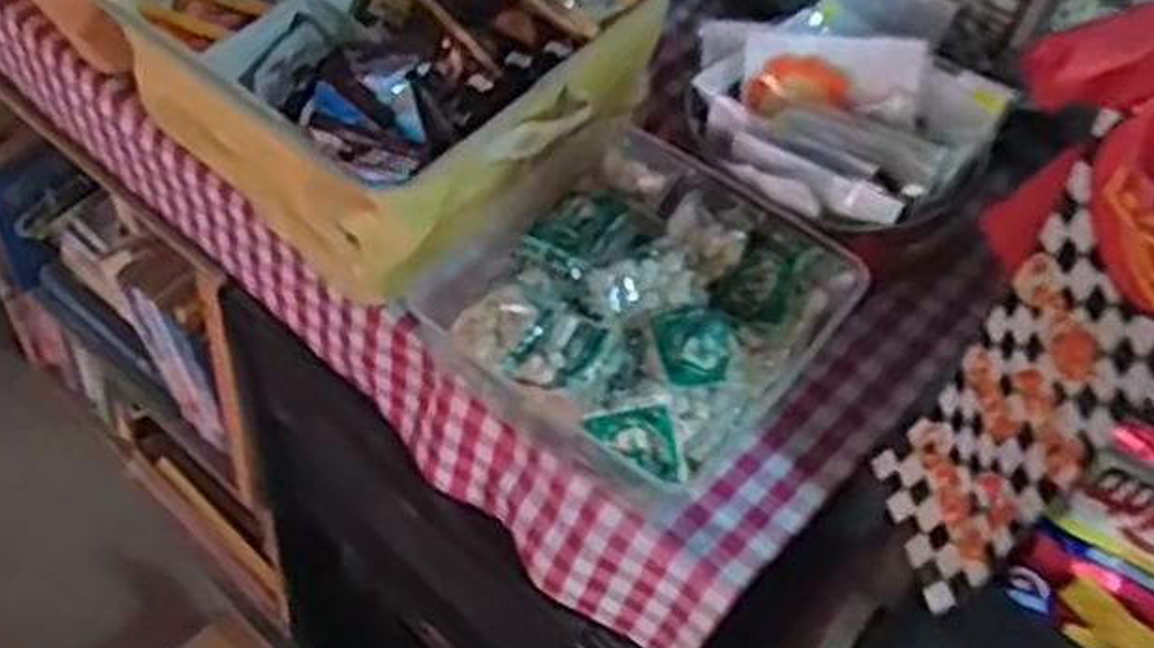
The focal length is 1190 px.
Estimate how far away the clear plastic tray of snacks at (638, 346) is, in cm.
70.7
